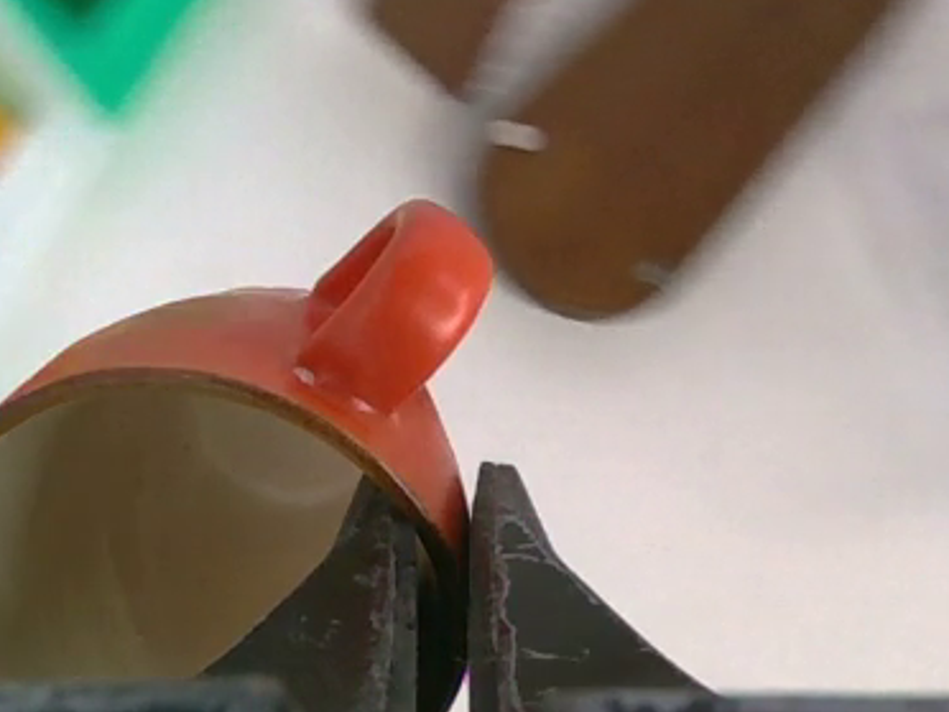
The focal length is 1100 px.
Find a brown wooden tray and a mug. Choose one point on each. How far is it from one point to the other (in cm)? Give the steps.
Brown wooden tray: pixel (641, 139), depth ≈ 45.5 cm
Mug: pixel (144, 491), depth ≈ 15.4 cm
Difference across the image ≈ 16.1 cm
Depth difference = 45.5 − 15.4 = 30.1 cm
Total distance = √(difference across the image² + depth difference²) = √(16.1² + 30.1²) = 34.1 cm
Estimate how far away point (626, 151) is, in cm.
45.1
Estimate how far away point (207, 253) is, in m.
0.416
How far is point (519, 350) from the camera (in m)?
0.441
